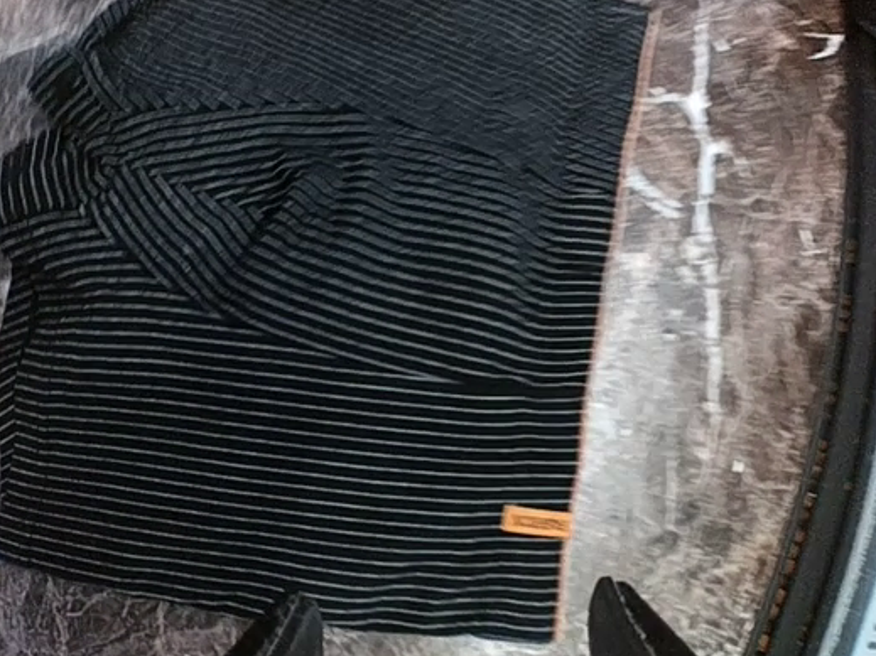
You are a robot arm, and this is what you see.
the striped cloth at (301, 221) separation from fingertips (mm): 164
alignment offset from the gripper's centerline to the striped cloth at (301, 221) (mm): left: 58 / up: 29
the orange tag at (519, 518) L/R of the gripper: right
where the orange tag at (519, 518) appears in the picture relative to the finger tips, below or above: above
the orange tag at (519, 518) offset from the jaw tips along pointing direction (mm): 96
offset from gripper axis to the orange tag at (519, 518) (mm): right: 26 / down: 70
